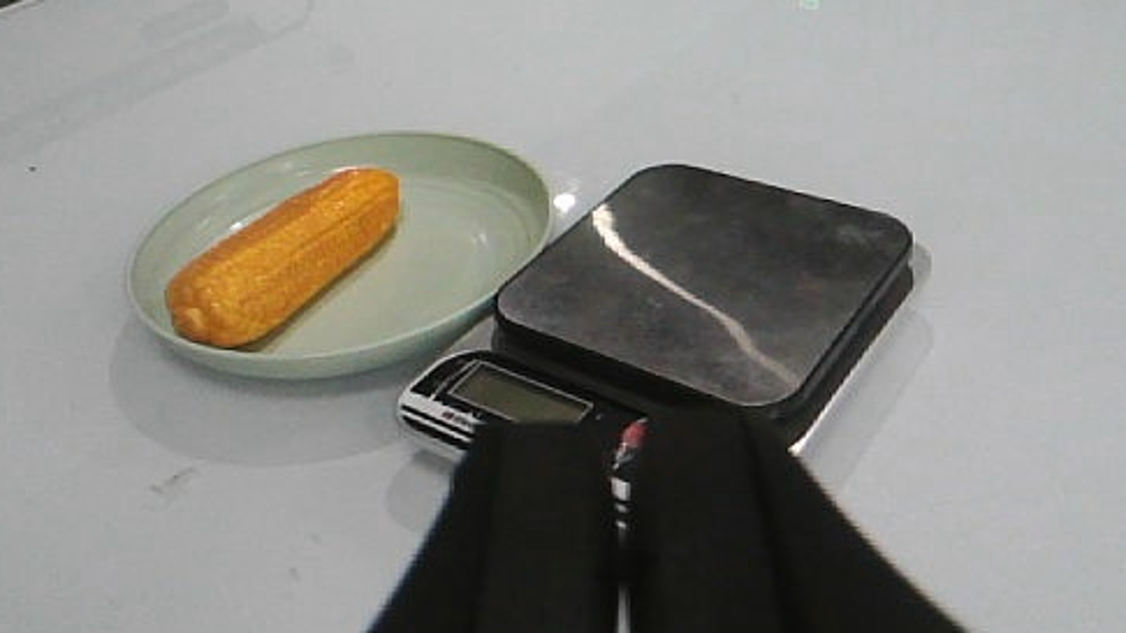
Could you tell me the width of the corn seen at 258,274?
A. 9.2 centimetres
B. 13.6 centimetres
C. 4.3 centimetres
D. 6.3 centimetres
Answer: C.
